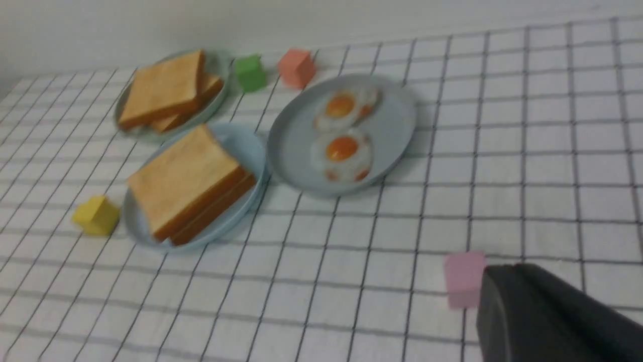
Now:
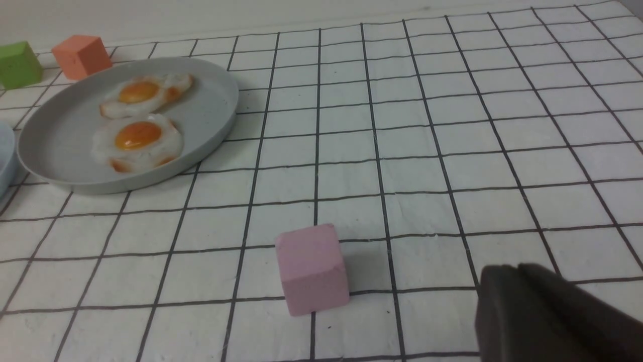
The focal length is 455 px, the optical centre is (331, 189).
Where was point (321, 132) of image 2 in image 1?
[479, 154]
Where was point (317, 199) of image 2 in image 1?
[471, 217]
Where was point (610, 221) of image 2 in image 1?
out of view
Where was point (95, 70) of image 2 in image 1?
[306, 80]
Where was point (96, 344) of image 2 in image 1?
[330, 306]
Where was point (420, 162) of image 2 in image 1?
[558, 190]
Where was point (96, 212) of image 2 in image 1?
[319, 211]
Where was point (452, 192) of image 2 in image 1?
[580, 222]
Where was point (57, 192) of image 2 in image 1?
[292, 193]
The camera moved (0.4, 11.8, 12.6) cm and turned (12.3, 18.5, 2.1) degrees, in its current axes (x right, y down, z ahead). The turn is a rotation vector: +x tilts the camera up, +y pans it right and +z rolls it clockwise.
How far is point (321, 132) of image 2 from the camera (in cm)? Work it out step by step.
Same point in image 1: (479, 154)
Lens distortion: small
With the camera's turn undone = (479, 154) rotated by (-12.3, -18.5, -2.1) degrees = (328, 250)
Disparity in y = 250 - 132 = 118 px
Pixels from centre = 250 - 189 = 61 px
Depth = (focal length * move down - pixels from centre * move ahead) / disparity = (455 * 11.8 - 61 * 12.6) / 118 = (5369 - 768.6) / 118 = 4600.4 / 118 = 39.0 cm
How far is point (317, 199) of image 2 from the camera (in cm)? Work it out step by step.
Same point in image 1: (471, 217)
Lens distortion: small
With the camera's turn undone = (471, 217) rotated by (-12.3, -18.5, -2.1) degrees = (324, 313)
Disparity in y = 313 - 199 = 114 px
Pixels from centre = 313 - 189 = 124 px
Depth = (focal length * move down - pixels from centre * move ahead) / disparity = (455 * 11.8 - 124 * 12.6) / 114 = (5369 - 1562.4) / 114 = 3806.6 / 114 = 33.4 cm
